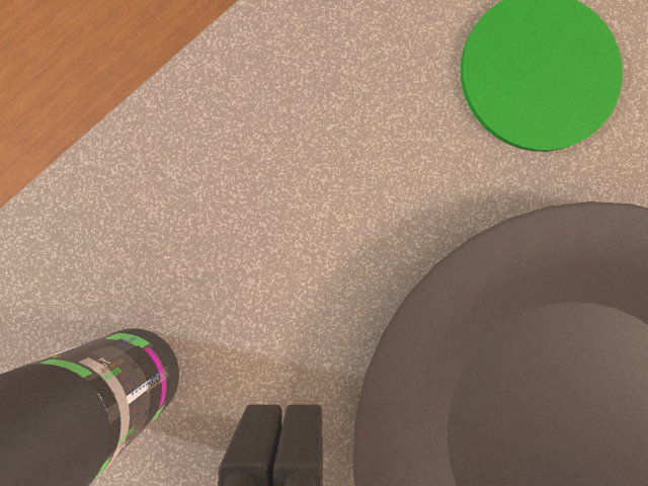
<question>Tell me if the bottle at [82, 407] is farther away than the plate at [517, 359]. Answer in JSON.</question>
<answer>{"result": false}</answer>
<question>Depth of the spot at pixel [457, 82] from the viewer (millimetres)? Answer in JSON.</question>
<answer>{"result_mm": 227}</answer>
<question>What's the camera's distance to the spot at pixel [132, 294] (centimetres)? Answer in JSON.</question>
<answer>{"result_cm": 21.7}</answer>
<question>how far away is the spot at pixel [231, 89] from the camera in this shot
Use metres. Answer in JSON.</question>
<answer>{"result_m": 0.224}</answer>
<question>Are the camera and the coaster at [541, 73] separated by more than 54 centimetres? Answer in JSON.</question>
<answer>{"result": false}</answer>
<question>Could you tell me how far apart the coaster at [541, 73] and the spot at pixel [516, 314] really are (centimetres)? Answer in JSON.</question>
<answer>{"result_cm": 14.2}</answer>
